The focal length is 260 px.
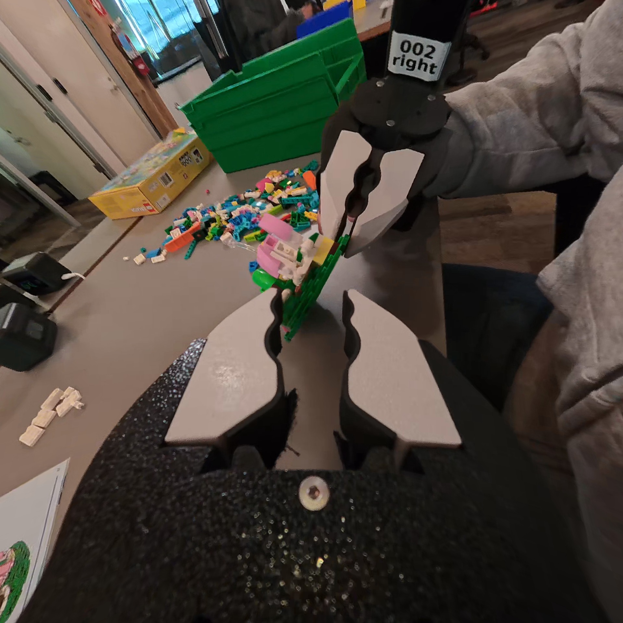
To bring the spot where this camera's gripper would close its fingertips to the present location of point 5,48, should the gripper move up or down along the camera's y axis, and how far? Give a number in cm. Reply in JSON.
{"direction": "up", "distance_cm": 279.4}

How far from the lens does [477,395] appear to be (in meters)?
0.073

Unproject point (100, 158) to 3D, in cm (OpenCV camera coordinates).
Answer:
(-291.4, -211.3, 360.2)

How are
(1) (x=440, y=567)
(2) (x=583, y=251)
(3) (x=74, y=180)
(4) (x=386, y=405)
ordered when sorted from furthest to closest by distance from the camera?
(3) (x=74, y=180) > (2) (x=583, y=251) > (4) (x=386, y=405) > (1) (x=440, y=567)

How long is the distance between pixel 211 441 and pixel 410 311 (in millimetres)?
189

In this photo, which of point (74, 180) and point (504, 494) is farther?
point (74, 180)

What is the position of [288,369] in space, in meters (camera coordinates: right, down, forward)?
(-0.019, 0.048, 0.220)

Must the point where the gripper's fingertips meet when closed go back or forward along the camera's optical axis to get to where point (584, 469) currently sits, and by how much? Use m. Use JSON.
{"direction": "back", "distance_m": 0.027}

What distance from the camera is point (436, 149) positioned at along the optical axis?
0.608 feet

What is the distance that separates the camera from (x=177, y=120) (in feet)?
12.692

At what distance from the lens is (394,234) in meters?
0.277

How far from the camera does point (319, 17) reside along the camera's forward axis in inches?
53.03

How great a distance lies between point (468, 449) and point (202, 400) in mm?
67

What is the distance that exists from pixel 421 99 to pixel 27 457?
47.1 cm

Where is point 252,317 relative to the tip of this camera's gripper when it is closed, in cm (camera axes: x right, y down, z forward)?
(-2.4, 1.2, -4.0)

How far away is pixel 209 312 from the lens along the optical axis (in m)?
0.299

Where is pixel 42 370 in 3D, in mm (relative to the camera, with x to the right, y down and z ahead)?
(-347, 76, 338)

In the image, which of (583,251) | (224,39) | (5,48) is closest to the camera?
(583,251)

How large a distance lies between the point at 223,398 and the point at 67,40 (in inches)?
224.17

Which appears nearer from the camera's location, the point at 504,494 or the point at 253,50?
the point at 504,494

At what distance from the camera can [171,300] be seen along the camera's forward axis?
339 millimetres

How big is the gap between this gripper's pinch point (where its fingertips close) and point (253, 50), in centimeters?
206.4

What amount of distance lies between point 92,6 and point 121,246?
3597 mm

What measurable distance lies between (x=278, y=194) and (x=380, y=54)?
1904 mm

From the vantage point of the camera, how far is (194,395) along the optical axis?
0.072m

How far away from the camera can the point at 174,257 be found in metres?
0.410

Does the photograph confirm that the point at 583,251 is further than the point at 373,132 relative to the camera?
No
